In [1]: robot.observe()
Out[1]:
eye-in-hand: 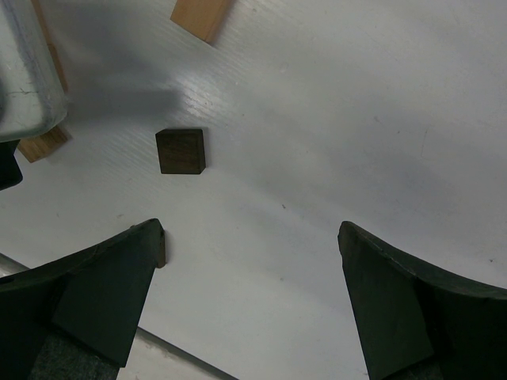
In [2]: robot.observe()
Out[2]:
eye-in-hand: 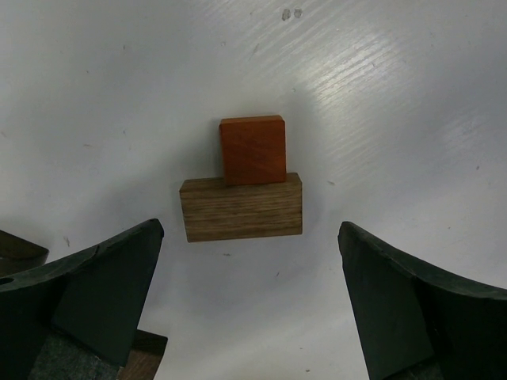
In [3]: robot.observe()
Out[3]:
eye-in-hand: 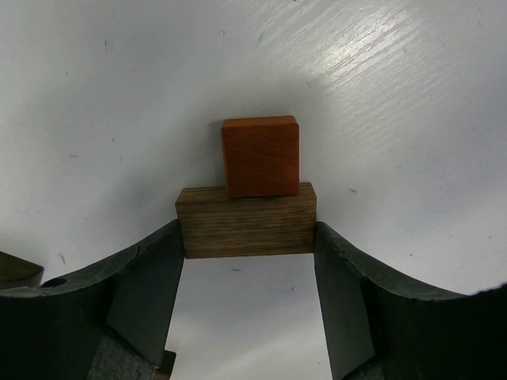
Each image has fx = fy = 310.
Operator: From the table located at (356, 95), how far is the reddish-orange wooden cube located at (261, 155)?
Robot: distance from the table located at (356, 95) to the reddish-orange wooden cube located at (261, 155) is roughly 0.046 m
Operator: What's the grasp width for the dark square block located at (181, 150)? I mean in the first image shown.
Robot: A gripper closing on the dark square block located at (181, 150) needs an opening of about 0.033 m.
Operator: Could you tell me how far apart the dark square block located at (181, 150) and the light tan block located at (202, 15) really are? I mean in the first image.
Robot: Going straight from the dark square block located at (181, 150) to the light tan block located at (202, 15) covers 0.086 m.
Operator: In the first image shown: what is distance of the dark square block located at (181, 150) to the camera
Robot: The dark square block located at (181, 150) appears at a camera distance of 0.217 m.
